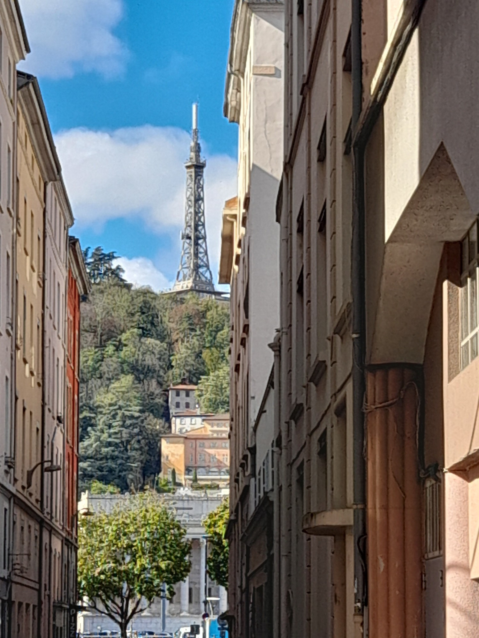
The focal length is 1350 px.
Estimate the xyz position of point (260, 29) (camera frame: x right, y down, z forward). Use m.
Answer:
(0.57, -7.93, 37.00)

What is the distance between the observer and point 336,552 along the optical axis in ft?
44.2

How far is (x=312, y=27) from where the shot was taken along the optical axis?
17.8m

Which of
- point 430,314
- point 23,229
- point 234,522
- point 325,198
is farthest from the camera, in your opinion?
point 234,522

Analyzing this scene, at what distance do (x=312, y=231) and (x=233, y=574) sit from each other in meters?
32.7

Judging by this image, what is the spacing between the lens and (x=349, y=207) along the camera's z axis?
13008 mm

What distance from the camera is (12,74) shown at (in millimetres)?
35062

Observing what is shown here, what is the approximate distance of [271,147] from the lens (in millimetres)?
35938

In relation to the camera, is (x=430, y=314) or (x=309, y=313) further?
(x=309, y=313)

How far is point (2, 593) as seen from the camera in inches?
1260

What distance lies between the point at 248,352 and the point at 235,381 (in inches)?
506

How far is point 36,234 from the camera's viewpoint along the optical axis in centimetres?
4228

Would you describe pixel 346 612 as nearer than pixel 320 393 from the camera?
Yes

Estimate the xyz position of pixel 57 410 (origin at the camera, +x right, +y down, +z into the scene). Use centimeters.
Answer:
(-677, 340, 5009)

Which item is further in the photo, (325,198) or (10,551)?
(10,551)

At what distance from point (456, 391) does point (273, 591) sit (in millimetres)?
15515

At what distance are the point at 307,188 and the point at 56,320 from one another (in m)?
32.8

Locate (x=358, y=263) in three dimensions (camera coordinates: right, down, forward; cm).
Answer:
(97, -46, 1105)

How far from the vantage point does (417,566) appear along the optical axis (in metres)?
10.8

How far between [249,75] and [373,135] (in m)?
28.5

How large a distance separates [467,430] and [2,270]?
972 inches

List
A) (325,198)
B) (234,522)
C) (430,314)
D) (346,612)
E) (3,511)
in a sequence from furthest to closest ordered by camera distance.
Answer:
1. (234,522)
2. (3,511)
3. (325,198)
4. (346,612)
5. (430,314)

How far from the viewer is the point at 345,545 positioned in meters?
13.1
